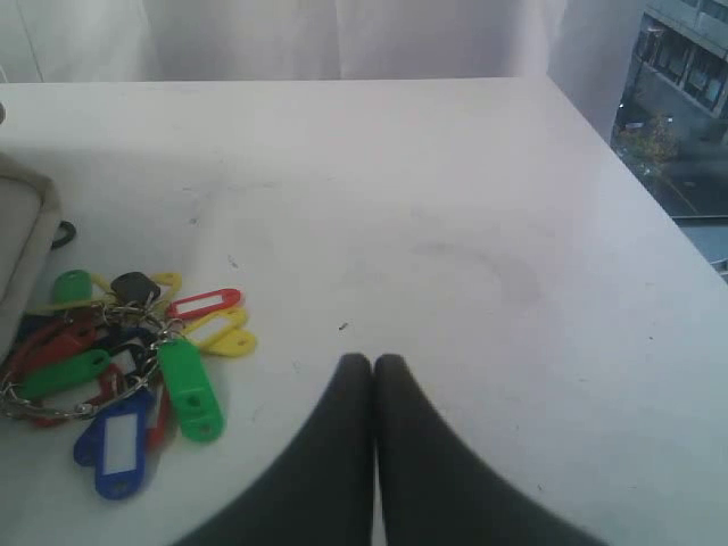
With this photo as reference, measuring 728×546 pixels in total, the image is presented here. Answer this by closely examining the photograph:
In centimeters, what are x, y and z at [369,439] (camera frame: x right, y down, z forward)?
(0.1, 3.2, 9.3)

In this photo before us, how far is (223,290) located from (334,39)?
0.476 meters

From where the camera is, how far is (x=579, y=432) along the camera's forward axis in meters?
0.294

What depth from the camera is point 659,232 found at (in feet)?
1.446

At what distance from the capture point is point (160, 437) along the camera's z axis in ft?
0.948

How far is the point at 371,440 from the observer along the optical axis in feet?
0.312

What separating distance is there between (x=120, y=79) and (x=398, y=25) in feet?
1.257

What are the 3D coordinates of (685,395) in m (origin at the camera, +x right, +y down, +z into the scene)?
(0.179, 0.081, 0.314)

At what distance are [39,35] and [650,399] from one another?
31.63 inches

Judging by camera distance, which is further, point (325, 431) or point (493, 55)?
point (493, 55)

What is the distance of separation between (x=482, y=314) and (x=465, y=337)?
0.025 meters

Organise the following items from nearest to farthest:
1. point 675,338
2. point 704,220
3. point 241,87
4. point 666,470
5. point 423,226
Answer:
point 666,470 < point 675,338 < point 423,226 < point 241,87 < point 704,220

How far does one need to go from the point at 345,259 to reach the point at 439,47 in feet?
1.464

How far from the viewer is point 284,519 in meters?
0.064

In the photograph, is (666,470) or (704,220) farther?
(704,220)

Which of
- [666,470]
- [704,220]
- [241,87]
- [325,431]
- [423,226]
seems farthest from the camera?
[704,220]

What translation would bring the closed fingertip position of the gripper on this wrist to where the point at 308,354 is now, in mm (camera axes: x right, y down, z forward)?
(-34, 30, 217)

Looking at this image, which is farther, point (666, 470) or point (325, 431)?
point (666, 470)

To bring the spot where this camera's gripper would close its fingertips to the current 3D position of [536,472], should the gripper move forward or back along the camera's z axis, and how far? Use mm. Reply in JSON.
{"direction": "forward", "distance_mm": 156}

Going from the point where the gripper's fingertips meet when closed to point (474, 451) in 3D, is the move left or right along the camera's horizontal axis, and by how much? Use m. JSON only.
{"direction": "right", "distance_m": 0.055}

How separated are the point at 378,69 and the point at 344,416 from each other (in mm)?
724

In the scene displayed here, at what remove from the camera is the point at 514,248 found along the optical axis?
1.389ft

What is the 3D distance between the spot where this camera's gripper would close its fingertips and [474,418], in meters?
0.198

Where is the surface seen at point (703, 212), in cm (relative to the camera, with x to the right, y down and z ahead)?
(107.6, -11.6, 178.7)

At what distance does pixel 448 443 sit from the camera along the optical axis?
0.271ft

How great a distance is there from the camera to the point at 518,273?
40.0 centimetres

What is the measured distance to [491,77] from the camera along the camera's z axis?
768 millimetres
